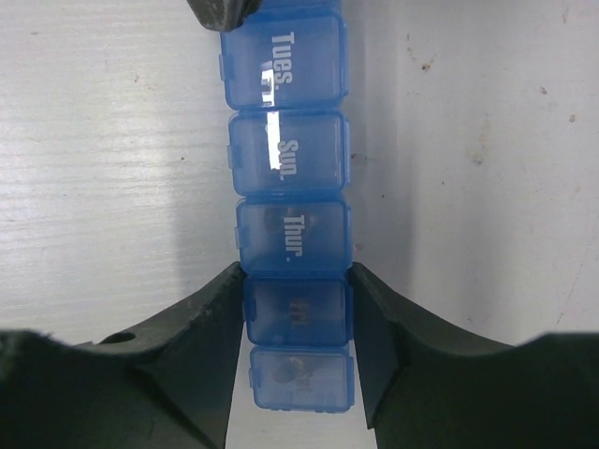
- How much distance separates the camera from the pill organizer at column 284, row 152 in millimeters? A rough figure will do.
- 119 millimeters
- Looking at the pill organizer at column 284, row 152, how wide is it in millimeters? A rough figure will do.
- 26 millimeters
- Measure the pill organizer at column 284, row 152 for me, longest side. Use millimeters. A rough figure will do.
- 39 millimeters
